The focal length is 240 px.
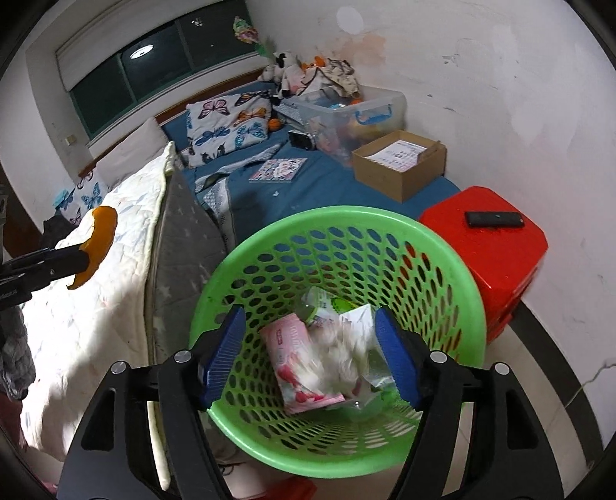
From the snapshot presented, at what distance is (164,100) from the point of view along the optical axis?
1.606 metres

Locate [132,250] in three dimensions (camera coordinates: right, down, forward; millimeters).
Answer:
(-251, 3, 267)

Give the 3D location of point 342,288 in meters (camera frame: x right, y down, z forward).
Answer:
(0.050, 0.061, 0.357)

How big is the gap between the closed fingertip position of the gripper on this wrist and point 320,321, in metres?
0.168

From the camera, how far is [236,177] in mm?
1003

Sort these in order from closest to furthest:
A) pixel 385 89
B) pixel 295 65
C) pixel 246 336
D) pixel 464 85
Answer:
pixel 246 336, pixel 464 85, pixel 385 89, pixel 295 65

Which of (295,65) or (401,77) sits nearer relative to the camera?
(401,77)

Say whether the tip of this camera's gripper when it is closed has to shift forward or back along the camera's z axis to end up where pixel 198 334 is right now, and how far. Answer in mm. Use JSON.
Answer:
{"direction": "forward", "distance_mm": 73}

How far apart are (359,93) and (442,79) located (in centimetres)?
45.9

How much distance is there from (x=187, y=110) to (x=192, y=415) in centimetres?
175.3

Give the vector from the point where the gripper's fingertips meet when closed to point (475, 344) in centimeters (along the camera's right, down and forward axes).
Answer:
(12.5, 3.7, 0.9)

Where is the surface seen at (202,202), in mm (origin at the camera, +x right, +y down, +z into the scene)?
(-488, -209, 984)

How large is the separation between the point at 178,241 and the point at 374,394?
38.7 cm

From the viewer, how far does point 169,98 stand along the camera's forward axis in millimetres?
1615

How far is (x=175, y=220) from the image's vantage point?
379 mm

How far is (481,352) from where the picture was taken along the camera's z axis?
0.131 m

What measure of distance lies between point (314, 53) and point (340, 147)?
0.794 metres

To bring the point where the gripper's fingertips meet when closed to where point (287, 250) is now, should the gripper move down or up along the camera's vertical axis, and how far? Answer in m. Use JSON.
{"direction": "up", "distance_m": 0.033}

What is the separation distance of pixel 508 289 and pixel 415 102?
2.235ft

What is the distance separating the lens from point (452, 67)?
0.434m

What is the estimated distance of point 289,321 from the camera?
280mm

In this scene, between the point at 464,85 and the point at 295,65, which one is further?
the point at 295,65

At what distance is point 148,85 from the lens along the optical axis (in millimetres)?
1515

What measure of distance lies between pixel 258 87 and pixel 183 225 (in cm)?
149.5

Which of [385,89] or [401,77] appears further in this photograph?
[385,89]

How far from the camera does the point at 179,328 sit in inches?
9.02

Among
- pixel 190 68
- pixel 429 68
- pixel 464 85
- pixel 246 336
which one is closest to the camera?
pixel 246 336
